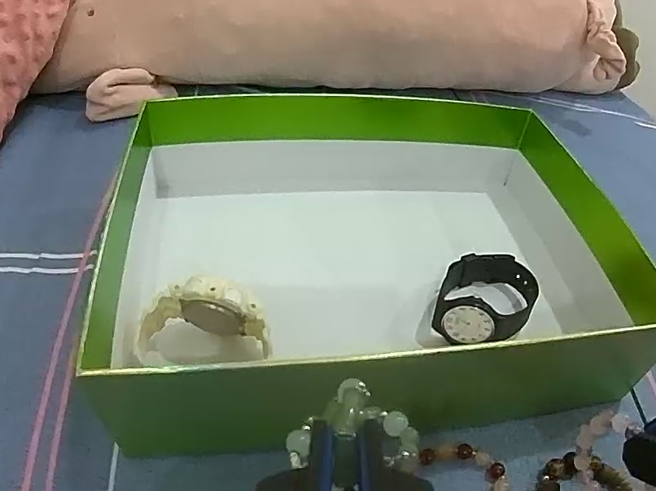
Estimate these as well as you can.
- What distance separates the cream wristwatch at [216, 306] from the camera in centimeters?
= 22.8
